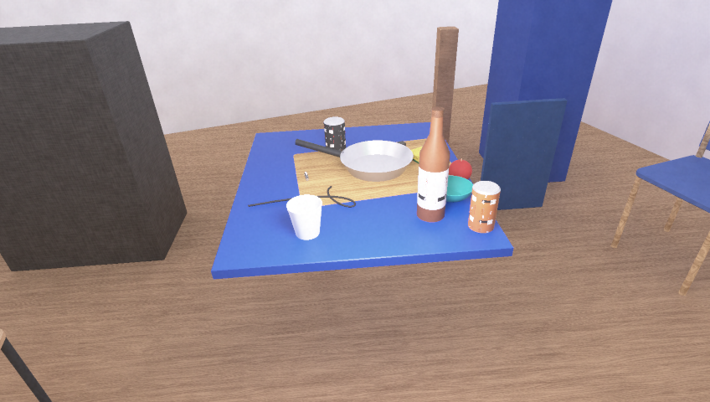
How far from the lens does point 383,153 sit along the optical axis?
1468 mm

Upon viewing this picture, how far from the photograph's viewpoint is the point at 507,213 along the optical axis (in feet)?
8.390

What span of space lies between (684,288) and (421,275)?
1.190 metres

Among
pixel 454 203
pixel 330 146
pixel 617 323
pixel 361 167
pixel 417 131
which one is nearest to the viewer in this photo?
pixel 454 203

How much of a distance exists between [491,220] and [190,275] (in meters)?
1.686

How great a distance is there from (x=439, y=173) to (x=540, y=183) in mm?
1717

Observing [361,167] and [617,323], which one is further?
[617,323]

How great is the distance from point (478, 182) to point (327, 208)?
42.0 centimetres

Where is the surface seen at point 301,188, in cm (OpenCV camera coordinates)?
(-16.5, -4.0, 129.9)

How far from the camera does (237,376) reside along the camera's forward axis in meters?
1.663

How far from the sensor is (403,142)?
1.497 m

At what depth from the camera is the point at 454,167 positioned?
1262 mm

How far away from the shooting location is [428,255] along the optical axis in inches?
39.75

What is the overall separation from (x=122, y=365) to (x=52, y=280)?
2.710 feet

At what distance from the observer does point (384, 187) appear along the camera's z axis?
128.4cm

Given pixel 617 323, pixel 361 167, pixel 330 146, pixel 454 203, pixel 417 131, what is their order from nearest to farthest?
pixel 454 203
pixel 361 167
pixel 330 146
pixel 417 131
pixel 617 323

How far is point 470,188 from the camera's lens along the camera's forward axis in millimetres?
1202

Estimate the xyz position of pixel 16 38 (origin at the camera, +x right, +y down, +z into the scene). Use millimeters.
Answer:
(-1443, -694, 1783)

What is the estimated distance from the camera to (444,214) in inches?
44.44

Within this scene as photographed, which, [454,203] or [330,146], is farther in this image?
[330,146]

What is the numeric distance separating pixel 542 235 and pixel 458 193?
1.369 metres

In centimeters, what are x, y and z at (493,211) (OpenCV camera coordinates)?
(34.2, 2.6, 103.1)

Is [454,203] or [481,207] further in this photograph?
[454,203]
